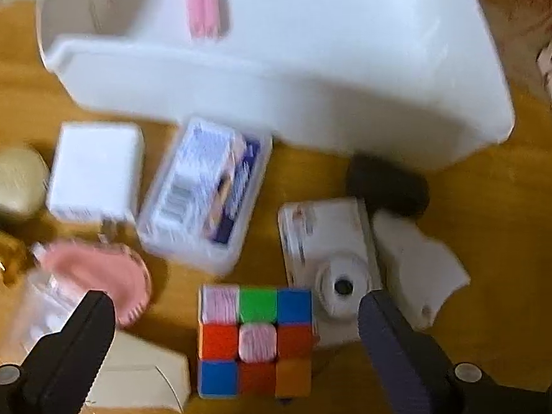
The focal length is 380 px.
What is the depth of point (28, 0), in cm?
29.5
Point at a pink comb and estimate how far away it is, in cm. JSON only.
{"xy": [102, 276], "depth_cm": 20.7}
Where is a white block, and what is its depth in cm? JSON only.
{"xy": [95, 171], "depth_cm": 21.4}
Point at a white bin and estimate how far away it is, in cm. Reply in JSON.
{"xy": [293, 91], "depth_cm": 20.0}
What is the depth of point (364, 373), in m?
0.22
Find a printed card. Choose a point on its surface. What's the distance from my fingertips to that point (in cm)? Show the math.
Where the fingertips would meet: at (231, 294), depth ≈ 13.1 cm
Printed card: at (204, 193), depth ≈ 21.4 cm
Forward = object depth − fingertip depth = 21.4 − 13.1 = 8.3 cm
Right of the fingertips ≈ -1.6 cm
Down from the fingertips ≈ -3.6 cm
Distance = √(forward² + right² + down²) = √(8.3² + (-1.6)² + (-3.6)²) = 9.2 cm
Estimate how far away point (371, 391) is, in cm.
21.6
